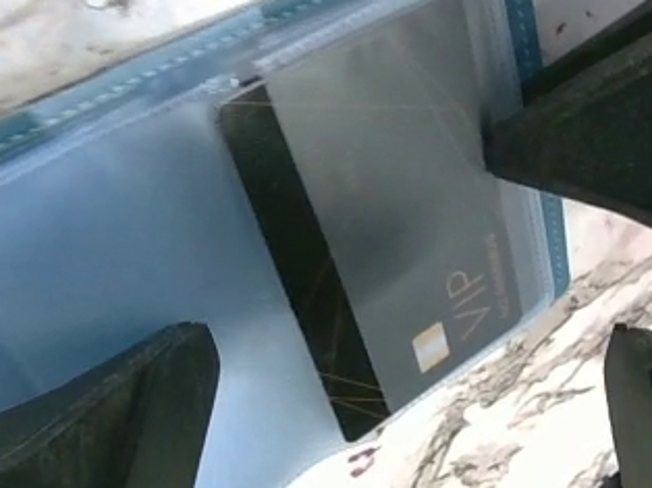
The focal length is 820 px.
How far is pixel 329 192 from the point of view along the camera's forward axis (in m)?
0.16

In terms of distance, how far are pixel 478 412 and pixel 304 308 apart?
0.08 meters

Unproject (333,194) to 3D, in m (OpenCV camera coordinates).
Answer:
(0.002, -0.010, 0.160)

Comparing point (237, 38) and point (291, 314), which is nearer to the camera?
point (237, 38)

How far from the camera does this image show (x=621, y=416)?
0.14m

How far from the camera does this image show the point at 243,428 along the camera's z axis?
178mm

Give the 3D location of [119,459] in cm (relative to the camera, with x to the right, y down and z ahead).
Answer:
(-2.7, 2.9, 11.3)

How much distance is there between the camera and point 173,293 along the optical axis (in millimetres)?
158

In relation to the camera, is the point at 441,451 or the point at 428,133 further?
the point at 441,451

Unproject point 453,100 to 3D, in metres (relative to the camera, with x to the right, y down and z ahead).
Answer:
(0.026, -0.029, 0.164)

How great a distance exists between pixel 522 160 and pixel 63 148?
0.09 metres

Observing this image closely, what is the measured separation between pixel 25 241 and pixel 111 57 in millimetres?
34

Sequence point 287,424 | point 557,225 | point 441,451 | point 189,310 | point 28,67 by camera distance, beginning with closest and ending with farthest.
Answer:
point 28,67 < point 189,310 < point 287,424 < point 557,225 < point 441,451

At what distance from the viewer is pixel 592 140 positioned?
0.499ft

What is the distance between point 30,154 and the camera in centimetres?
14.1

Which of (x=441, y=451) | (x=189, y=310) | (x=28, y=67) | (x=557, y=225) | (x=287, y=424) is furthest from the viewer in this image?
(x=441, y=451)

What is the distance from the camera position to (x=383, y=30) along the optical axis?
0.509ft

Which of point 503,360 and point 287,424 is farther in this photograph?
point 503,360

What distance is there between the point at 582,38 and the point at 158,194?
0.348ft

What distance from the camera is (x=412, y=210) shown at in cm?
16.8

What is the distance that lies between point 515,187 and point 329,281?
4.8cm

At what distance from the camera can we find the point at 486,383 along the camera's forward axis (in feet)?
0.73

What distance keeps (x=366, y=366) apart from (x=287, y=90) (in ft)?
0.21
